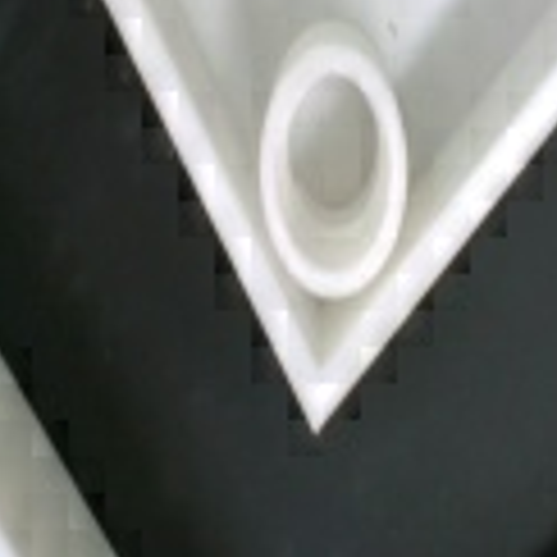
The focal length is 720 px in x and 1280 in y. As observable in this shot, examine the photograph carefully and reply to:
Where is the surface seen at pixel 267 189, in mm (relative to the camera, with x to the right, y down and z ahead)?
(-2, -11, 161)

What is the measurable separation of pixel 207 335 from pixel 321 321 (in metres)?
0.041

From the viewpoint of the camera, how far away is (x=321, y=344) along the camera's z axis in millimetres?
167

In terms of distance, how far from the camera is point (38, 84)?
19.1 centimetres

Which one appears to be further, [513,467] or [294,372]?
[513,467]

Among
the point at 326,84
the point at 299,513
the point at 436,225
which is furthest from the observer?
the point at 299,513

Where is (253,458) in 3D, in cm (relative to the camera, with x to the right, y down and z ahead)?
(-0.7, 2.8, 20.4)

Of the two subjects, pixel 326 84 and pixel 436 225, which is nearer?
pixel 436 225

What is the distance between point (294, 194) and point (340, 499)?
0.057 metres

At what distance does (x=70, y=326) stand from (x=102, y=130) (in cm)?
3.2

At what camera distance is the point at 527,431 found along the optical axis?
0.196 meters

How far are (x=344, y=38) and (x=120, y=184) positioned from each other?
0.216 feet

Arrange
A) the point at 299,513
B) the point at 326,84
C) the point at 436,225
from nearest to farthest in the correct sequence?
the point at 436,225 → the point at 326,84 → the point at 299,513

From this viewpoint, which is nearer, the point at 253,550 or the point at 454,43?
the point at 454,43

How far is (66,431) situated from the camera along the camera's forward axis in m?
0.206

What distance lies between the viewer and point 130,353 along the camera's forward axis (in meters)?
0.201

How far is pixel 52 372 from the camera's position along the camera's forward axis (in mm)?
204

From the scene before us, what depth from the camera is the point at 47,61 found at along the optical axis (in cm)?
18.9

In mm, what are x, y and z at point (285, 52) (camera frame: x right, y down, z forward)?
(2, -32, 180)

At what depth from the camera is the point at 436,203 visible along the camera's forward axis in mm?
163

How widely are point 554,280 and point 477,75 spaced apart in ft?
0.131

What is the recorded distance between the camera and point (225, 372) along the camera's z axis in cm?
20.0
